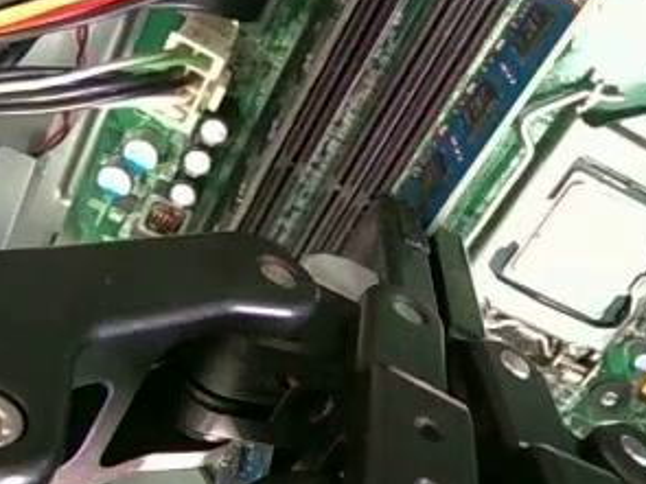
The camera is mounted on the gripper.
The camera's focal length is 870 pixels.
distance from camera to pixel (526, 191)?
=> 209 millimeters
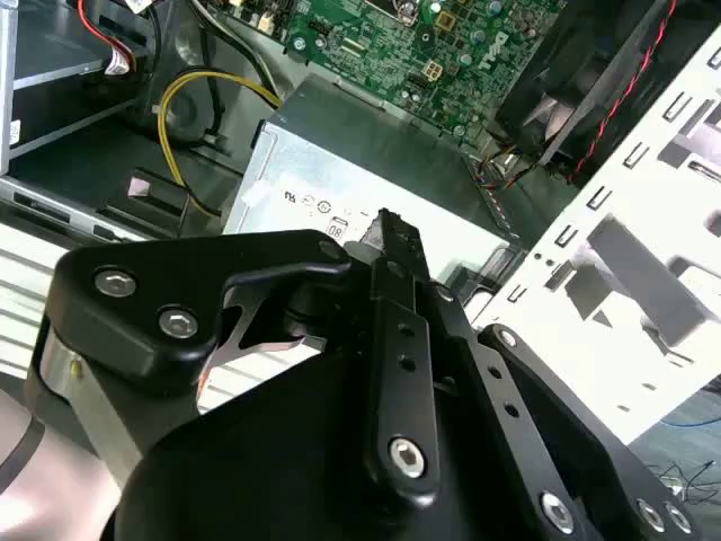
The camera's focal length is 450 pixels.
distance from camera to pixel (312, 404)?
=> 77 millimeters
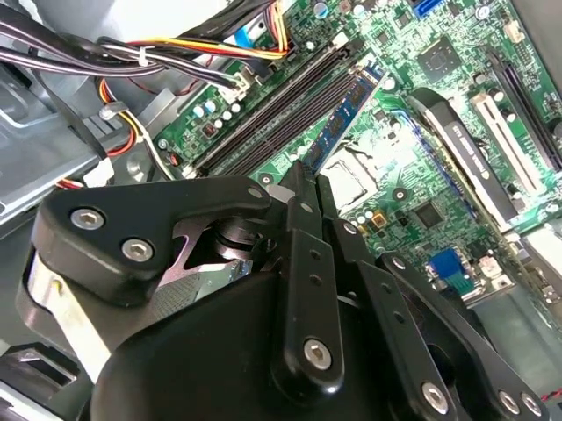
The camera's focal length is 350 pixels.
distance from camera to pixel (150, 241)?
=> 78 millimeters
